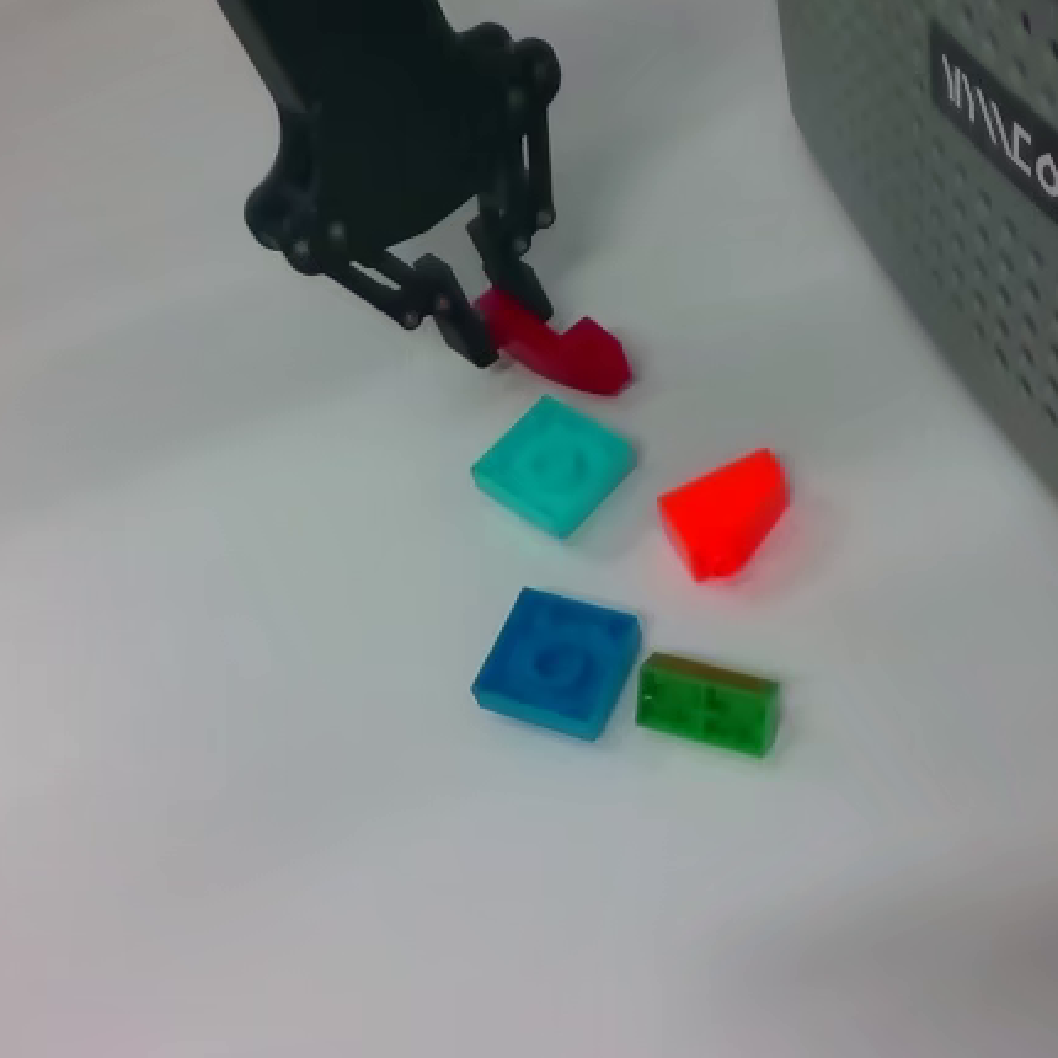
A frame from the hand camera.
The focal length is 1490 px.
The green block near (x=692, y=700), length end to end?
(A) 3.3 cm
(B) 5.8 cm
(C) 1.9 cm
Answer:
(A)
How far should the jaws open to grab the green block near (x=692, y=700)?
Answer:
1.7 cm
I'd like to know the width of the red block near (x=719, y=517).
Answer:
2.2 cm
How far would I have to move to get from the red block near (x=719, y=517) to the green block near (x=692, y=700) in a straight line?
(A) 16.6 cm
(B) 30.4 cm
(C) 9.0 cm
(D) 4.9 cm
Answer:
(D)
camera to the green block near (x=692, y=700) distance pls
(A) 20.7 cm
(B) 34.4 cm
(C) 95.5 cm
(D) 57.3 cm
Answer:
(B)
Compute the depth of the red block near (x=719, y=517) in camera coordinates.
(A) 36.9 cm
(B) 59.7 cm
Answer:
(A)
